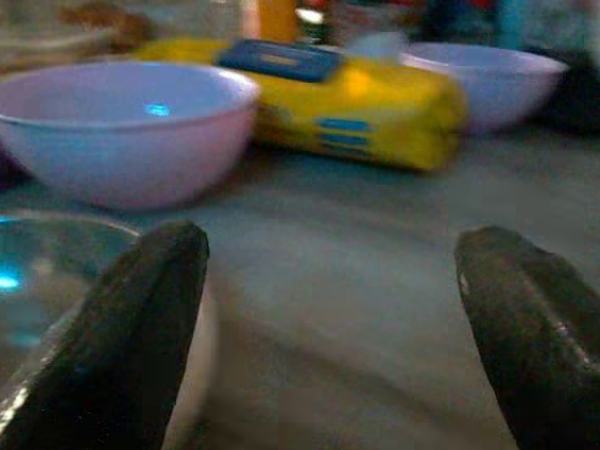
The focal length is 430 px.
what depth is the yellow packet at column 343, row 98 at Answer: Roughly 0.277 m.
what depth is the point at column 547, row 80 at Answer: Roughly 0.349 m.
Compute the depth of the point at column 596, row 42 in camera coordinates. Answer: Roughly 0.405 m.
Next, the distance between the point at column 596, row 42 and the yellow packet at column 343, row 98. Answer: Roughly 0.301 m.
